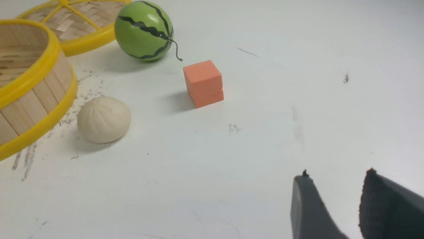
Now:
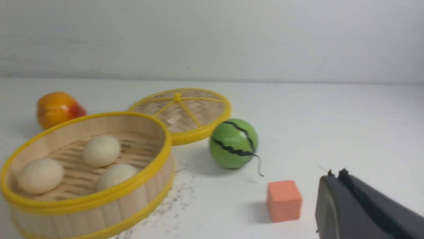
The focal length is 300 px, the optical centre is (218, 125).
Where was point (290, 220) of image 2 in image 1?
[214, 102]
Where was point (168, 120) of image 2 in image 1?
[57, 28]
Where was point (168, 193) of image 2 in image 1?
[73, 102]
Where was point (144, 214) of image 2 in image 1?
[45, 127]
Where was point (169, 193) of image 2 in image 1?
[74, 102]
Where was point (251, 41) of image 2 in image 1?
out of view
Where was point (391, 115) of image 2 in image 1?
out of view
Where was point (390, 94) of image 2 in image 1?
out of view
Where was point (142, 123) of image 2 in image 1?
[22, 30]
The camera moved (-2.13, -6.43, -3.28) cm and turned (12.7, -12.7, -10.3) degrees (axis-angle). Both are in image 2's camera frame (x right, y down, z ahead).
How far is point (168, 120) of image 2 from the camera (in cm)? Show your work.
Same point in image 1: (57, 28)
Lens distortion: small
Without the rotation = (57, 28) rotated by (-12.7, 12.7, 10.3) degrees = (152, 84)
Shift in y = 84 - 120 = -36 px
Pixels from centre = 84 - 125 = -41 px
Depth = (focal length * move down - pixels from centre * move ahead) / shift = (300 * (-6.43) - (-41) * (-3.28)) / (-36) = (-1929 - 134.48) / (-36) = -2063.48 / (-36) = 57.3 cm
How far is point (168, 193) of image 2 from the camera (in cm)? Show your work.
Same point in image 1: (73, 102)
Lens distortion: small
Without the rotation = (73, 102) rotated by (-12.7, 12.7, 10.3) degrees = (148, 150)
Shift in y = 150 - 193 = -43 px
Pixels from centre = 150 - 125 = 25 px
Depth = (focal length * move down - pixels from centre * move ahead) / shift = (300 * (-6.43) - 25 * (-3.28)) / (-43) = (-1929 - (-82)) / (-43) = -1847 / (-43) = 43.0 cm
